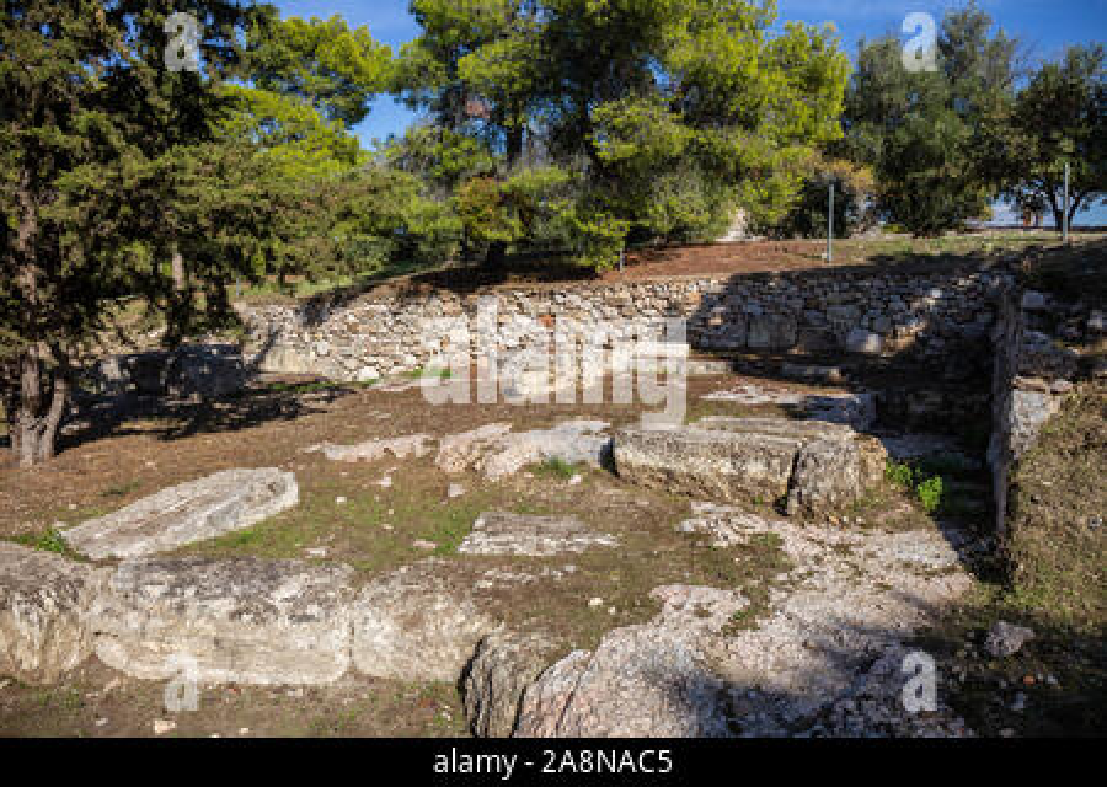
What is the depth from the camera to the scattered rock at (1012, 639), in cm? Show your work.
Edges: (985, 637), (1034, 637)
Physical size across the line of sight ≈ 25.8 cm
Apparent size = 1034 − 985 = 49 px
Focal length ≈ 650 px
Depth = focal length × physical size ÷ apparent size = 650 × 25.8 ÷ 49 = 342.2 cm
